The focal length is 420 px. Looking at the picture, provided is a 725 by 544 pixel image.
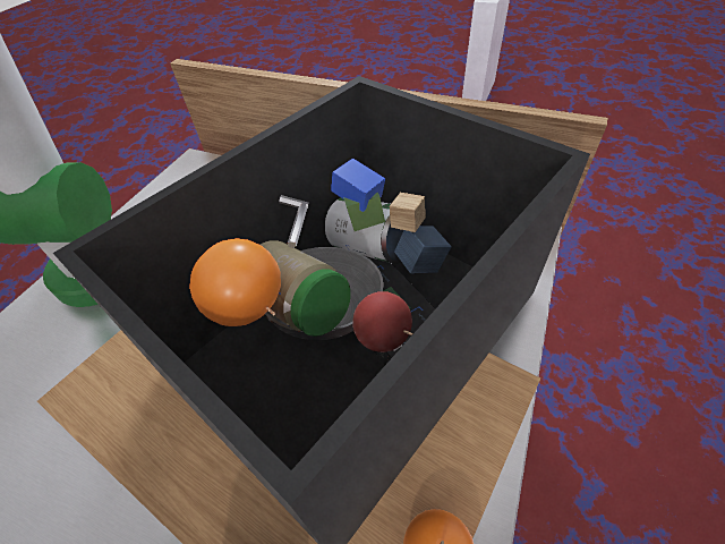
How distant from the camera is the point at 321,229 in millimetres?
623

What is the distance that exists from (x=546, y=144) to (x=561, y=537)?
94.0cm

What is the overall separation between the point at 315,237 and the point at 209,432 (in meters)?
0.293

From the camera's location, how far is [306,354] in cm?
53.0

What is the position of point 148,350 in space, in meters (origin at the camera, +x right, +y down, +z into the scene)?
(-0.147, 0.054, 0.290)

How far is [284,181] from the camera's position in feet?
1.698

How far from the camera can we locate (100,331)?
57.7 cm

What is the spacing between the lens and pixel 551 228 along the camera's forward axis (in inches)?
17.25

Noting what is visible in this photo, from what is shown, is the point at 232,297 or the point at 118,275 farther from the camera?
the point at 118,275

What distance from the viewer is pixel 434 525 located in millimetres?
356

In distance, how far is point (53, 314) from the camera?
1.971 feet

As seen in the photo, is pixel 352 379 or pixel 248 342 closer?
pixel 352 379

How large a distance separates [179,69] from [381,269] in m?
0.569

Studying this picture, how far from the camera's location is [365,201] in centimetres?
47.0

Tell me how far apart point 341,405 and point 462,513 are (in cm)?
16.5

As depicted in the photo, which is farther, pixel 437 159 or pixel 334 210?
pixel 334 210

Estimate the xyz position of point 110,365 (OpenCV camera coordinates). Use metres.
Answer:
(-0.322, 0.120, 0.538)
